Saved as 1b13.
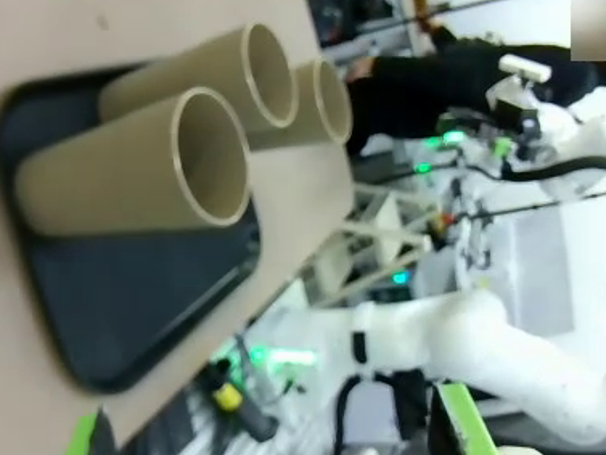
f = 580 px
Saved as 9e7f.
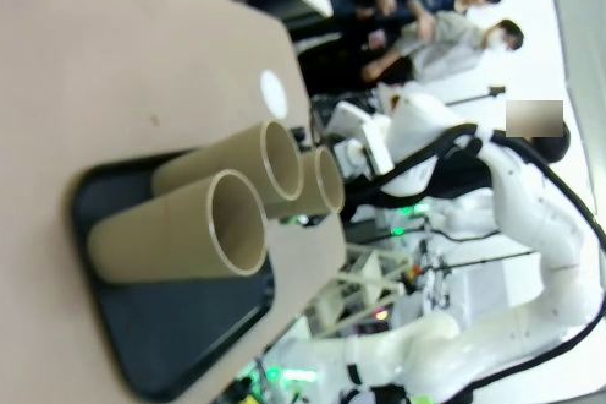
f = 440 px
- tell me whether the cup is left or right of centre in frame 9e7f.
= left
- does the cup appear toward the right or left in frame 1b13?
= left
